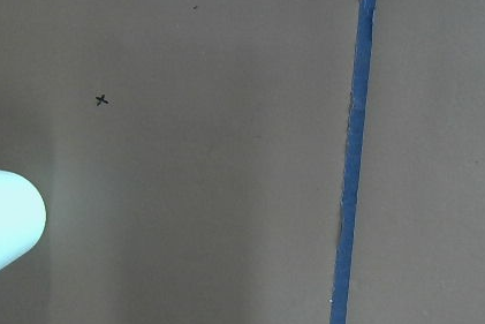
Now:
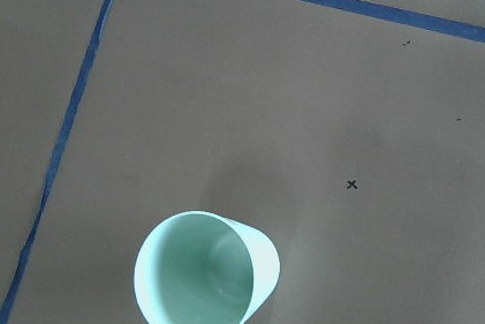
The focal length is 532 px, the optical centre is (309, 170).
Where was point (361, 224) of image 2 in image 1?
[121, 139]
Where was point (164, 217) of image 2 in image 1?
out of view
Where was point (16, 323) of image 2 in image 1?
out of view
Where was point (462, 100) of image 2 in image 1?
out of view
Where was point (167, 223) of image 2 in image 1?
out of view
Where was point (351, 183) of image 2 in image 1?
[101, 99]
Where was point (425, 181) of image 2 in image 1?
[176, 79]
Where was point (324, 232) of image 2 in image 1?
[84, 156]
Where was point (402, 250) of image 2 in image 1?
[169, 156]
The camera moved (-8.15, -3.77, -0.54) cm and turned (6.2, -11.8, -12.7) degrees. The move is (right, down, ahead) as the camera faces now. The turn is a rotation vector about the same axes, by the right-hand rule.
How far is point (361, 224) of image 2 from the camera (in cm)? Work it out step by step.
Match in image 1: (121, 139)
Lens distortion: small
Without the rotation = (121, 139) rotated by (-6.2, 11.8, 12.7) degrees = (242, 170)
Shift in x = 242 - 361 = -119 px
Pixels from centre = 242 - 309 = -67 px
Depth = (focal length × move right - pixels from centre × move ahead) / shift = (532 × (-8.15) - (-67) × (-0.54)) / (-119) = (-4335.8 - 36.18) / (-119) = -4371.98 / (-119) = 36.7 cm
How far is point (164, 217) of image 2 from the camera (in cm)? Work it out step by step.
Match in image 1: out of view, so can't triangulate
Estimated depth ≈ 40.2 cm
